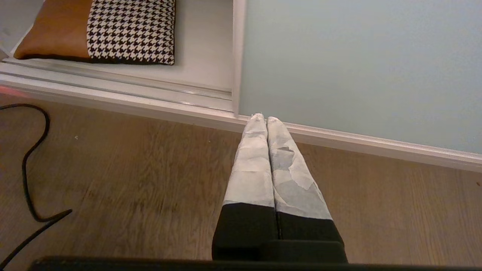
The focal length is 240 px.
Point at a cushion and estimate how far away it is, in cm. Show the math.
Position in the image: (101, 31)
Edges: (30, 30), (173, 32)
Apparent span = √((173 − 30)² + (32 − 30)²) = 143 px
Real span ≈ 39.0 cm
Distance = focal length × real span ÷ apparent span = 240 × 39.0 ÷ 143 = 65.5 cm
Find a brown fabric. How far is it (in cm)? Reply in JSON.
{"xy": [55, 38], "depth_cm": 66.2}
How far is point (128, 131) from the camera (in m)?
0.76
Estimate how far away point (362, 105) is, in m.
0.62
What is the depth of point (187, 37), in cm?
79.5
